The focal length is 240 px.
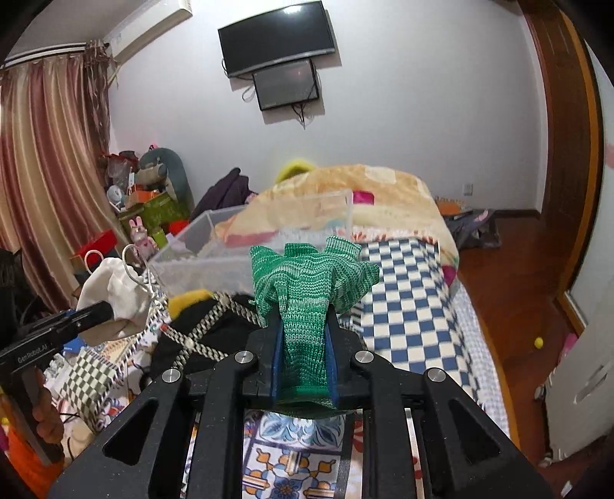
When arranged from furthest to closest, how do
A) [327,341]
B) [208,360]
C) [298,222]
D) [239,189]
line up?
[239,189] → [298,222] → [208,360] → [327,341]

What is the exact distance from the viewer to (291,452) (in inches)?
5.08

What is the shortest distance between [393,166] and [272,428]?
1667 mm

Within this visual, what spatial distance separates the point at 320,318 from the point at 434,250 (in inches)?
11.22

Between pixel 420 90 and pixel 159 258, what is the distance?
169.9 cm

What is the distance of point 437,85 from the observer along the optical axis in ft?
3.545

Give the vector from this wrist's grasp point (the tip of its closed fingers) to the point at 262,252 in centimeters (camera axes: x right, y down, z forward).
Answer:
(-2.5, -3.8, 2.2)

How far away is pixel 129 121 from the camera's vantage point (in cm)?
149.6

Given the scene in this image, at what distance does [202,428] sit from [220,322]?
144 mm

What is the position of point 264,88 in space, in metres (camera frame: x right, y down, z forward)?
(-0.231, -1.069, 1.248)

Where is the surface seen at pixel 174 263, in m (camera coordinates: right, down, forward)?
(-0.151, 0.010, 0.257)

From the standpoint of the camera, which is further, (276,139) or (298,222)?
(276,139)

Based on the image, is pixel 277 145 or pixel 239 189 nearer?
pixel 239 189

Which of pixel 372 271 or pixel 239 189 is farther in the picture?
pixel 239 189

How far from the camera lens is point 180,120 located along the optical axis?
1.483m

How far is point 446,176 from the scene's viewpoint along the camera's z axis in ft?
4.686

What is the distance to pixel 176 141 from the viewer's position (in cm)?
158.3

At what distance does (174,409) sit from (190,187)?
2.046 meters

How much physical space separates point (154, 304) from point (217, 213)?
0.189m

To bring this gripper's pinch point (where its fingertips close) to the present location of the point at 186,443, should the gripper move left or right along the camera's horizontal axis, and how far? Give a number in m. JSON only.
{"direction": "left", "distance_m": 0.036}

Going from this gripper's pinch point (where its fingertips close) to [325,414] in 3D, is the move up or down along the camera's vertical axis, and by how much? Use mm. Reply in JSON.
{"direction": "down", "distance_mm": 46}

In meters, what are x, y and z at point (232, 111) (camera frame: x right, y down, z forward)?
(-0.482, -1.021, 1.423)

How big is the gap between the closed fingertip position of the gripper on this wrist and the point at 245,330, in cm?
7.7

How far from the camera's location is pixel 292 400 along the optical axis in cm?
8.6

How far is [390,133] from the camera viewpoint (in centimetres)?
135.8

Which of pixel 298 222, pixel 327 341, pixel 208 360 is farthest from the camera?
pixel 298 222

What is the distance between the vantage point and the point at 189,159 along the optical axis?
1.659m
